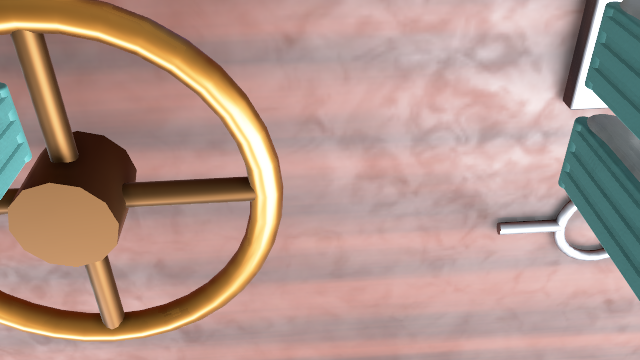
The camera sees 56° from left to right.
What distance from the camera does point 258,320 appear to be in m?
0.53

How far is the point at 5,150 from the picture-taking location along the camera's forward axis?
120 millimetres

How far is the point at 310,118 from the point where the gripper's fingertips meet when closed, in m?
0.29

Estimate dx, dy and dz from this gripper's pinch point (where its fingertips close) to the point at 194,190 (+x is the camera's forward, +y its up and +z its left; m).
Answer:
(0.151, -0.020, 0.055)

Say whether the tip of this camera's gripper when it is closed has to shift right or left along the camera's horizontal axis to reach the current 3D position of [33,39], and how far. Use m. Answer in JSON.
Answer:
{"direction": "left", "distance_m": 0.109}

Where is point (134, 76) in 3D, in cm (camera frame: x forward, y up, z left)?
(38.9, 6.7, 12.1)

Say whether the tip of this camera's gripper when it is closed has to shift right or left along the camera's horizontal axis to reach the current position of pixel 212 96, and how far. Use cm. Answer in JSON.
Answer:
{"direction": "left", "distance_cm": 4.1}

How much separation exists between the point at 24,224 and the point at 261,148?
110mm

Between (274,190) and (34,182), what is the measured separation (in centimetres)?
10.4

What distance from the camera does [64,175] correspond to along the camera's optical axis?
25.9cm

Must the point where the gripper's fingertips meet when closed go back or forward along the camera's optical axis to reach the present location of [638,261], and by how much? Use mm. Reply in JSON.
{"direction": "back", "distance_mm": 18}

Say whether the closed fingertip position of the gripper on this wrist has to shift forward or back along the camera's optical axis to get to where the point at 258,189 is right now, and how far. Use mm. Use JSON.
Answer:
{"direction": "forward", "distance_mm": 150}

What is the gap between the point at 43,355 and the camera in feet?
1.75

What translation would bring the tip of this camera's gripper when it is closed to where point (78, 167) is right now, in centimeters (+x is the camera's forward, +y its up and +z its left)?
(13.6, -1.0, 10.4)

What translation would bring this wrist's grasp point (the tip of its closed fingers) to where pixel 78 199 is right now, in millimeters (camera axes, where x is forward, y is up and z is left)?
(128, -24, 101)

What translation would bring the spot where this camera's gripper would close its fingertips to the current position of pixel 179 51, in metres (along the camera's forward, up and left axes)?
(0.111, 0.036, 0.053)

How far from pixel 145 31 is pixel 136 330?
0.17 metres

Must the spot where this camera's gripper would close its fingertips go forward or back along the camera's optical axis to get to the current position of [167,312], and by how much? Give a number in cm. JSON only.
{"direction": "forward", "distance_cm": 19.6}

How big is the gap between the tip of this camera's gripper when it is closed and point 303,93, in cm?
27.9

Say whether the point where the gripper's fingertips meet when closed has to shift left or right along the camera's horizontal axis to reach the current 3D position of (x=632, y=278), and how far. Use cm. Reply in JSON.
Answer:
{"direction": "right", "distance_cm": 6.3}
